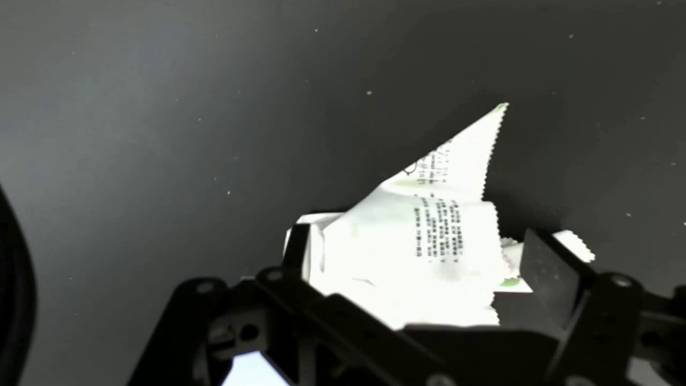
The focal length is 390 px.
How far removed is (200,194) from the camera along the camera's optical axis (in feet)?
0.909

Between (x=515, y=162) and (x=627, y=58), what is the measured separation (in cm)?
7.0

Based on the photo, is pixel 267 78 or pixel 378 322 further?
pixel 267 78

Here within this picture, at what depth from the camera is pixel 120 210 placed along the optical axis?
29.9 centimetres

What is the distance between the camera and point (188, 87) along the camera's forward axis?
0.239 metres

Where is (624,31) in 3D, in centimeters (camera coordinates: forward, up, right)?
(18.3, 7.6, 13.0)

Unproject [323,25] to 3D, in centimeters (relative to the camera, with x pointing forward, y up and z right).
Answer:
(20.7, 8.9, -1.1)

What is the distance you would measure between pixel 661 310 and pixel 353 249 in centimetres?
13.3

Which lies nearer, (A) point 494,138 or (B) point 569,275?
(B) point 569,275

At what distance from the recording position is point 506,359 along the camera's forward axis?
8.6 cm

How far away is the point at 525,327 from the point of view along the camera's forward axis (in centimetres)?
27.9

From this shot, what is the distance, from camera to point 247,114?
24.0 centimetres

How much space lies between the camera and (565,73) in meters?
0.196

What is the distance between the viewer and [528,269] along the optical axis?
0.157 m

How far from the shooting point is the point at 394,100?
21.9cm

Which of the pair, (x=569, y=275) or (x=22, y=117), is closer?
(x=569, y=275)

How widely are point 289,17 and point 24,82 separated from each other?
190 mm

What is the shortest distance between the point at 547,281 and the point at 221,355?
113 mm

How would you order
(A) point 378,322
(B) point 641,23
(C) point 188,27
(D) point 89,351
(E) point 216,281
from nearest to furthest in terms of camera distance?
(A) point 378,322 → (E) point 216,281 → (B) point 641,23 → (C) point 188,27 → (D) point 89,351

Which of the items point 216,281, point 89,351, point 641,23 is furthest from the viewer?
point 89,351

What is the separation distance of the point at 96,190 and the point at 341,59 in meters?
0.213

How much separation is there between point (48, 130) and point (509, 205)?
0.313 m

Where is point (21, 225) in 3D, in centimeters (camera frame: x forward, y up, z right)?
(32.9, -2.5, -27.0)
